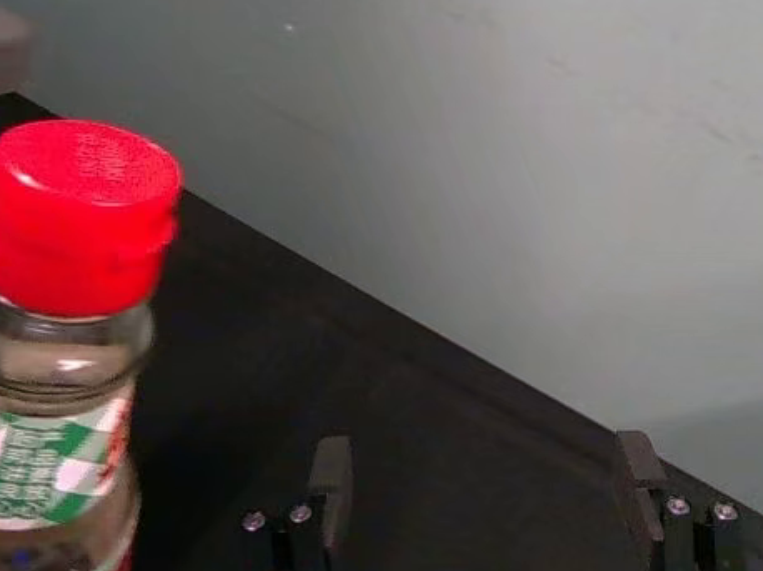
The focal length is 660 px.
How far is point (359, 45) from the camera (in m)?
0.663
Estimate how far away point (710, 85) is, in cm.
57.8
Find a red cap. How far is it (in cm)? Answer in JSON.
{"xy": [77, 228], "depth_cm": 10.5}
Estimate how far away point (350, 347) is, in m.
0.351
